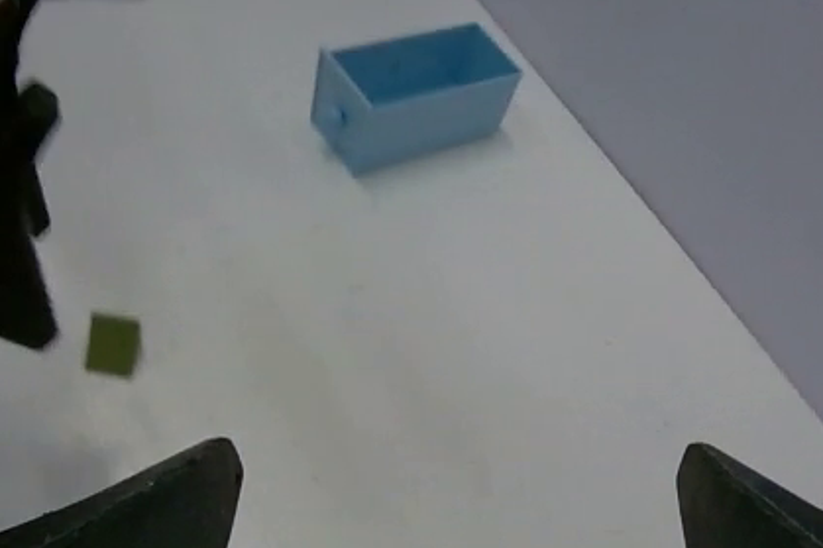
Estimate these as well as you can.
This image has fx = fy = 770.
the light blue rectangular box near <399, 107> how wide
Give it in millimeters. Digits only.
98

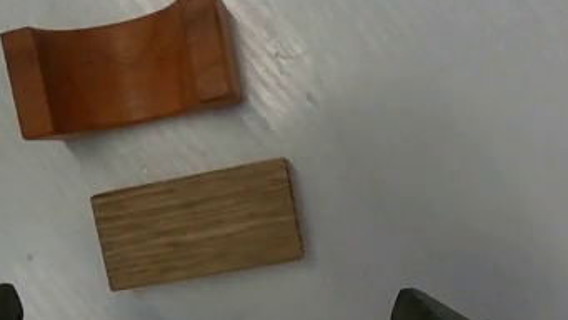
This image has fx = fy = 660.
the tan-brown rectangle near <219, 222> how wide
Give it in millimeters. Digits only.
29

